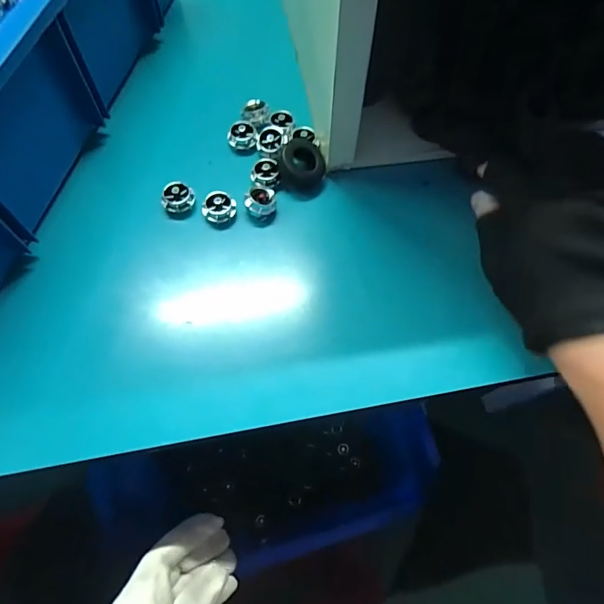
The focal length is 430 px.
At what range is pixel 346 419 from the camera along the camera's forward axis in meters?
0.917

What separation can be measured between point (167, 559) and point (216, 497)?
0.602m

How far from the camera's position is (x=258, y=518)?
86.7 centimetres

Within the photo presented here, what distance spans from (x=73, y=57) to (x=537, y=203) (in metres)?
0.340

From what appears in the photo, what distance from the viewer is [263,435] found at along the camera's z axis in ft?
2.967

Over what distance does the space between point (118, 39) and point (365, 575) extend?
2.596 feet

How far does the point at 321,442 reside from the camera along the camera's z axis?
2.942ft

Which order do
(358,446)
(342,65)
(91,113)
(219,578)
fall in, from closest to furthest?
1. (342,65)
2. (219,578)
3. (91,113)
4. (358,446)

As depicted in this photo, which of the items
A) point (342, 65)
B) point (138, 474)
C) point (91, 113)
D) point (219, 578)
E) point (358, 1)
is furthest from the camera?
point (138, 474)

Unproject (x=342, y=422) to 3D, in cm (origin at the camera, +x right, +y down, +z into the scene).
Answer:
(8.6, 25.4, 91.1)

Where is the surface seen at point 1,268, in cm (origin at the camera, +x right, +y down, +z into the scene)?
(-22.2, -2.5, 32.3)

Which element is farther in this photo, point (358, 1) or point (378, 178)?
point (378, 178)

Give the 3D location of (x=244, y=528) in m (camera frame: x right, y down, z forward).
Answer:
(-0.116, 0.455, 0.870)

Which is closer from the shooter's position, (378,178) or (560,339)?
(560,339)

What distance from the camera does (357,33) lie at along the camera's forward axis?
261 millimetres

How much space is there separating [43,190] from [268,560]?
1.769ft

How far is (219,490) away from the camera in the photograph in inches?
35.22

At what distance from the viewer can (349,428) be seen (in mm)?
916

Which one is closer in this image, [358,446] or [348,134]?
[348,134]

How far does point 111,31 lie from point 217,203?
190 mm

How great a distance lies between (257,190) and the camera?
33.9 centimetres

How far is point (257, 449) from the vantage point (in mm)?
899
